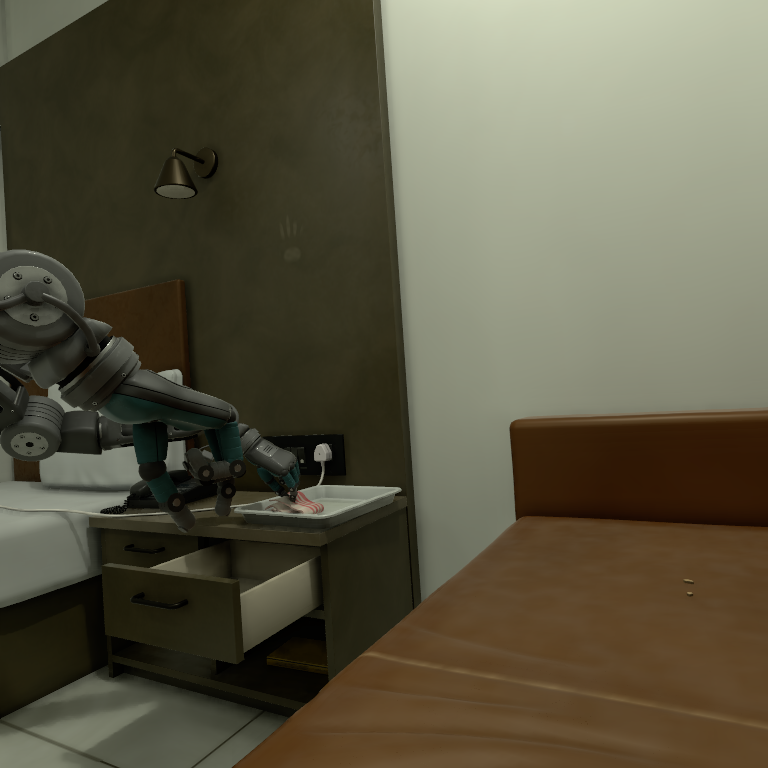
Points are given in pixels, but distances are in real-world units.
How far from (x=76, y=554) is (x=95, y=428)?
19.26 inches

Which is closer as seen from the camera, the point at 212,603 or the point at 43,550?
the point at 212,603

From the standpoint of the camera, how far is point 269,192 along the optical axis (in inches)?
63.39

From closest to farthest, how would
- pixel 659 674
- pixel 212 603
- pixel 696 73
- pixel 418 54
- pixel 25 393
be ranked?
pixel 659 674, pixel 212 603, pixel 25 393, pixel 696 73, pixel 418 54

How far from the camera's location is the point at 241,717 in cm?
120.9

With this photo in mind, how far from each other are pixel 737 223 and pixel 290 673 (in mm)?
1340

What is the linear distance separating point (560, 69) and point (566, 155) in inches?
7.70

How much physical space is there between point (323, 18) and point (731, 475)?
1.483 meters

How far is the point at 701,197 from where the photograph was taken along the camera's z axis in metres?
1.135

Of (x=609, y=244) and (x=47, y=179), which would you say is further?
(x=47, y=179)

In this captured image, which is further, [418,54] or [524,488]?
[418,54]

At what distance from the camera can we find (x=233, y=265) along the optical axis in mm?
1680

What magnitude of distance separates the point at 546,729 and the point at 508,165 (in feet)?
3.917

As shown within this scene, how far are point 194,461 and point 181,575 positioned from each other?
1.910 ft

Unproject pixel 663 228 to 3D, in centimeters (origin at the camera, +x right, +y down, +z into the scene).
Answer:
(58.3, -32.4, 116.8)

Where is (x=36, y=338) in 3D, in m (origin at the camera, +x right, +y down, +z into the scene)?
(-0.241, -0.032, 0.389)

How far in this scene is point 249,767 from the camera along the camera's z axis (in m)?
0.417

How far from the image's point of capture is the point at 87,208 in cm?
200.8

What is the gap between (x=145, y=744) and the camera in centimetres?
113.4

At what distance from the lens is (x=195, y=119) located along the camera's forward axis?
5.729ft

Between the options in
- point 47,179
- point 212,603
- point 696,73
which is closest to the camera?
point 212,603

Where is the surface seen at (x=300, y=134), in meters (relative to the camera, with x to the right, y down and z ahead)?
(-0.232, -0.692, 1.555)

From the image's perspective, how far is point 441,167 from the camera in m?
1.403
